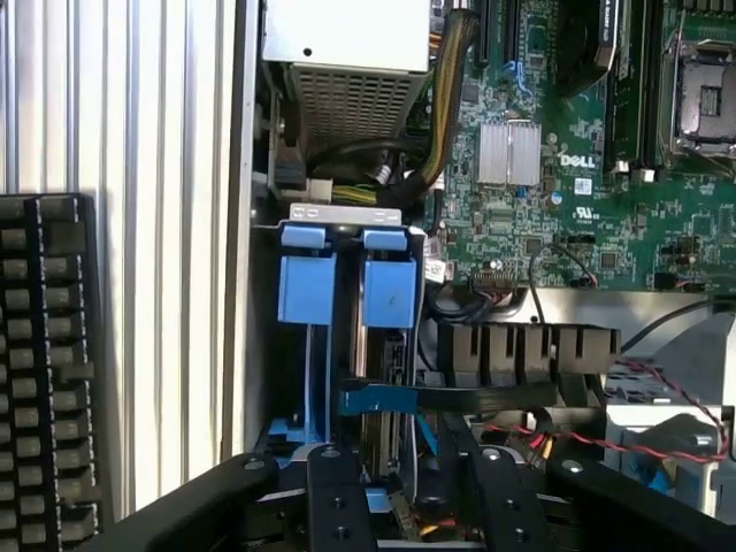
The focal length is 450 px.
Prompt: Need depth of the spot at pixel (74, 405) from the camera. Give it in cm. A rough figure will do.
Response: 30 centimeters

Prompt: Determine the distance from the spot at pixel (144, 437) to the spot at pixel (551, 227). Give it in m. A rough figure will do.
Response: 0.34 meters

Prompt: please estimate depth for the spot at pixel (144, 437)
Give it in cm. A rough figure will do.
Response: 34 centimeters

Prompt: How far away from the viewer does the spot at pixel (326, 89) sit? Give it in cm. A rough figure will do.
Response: 19 centimeters

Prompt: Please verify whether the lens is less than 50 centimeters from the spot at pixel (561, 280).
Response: Yes

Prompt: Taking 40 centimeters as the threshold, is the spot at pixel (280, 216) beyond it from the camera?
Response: No

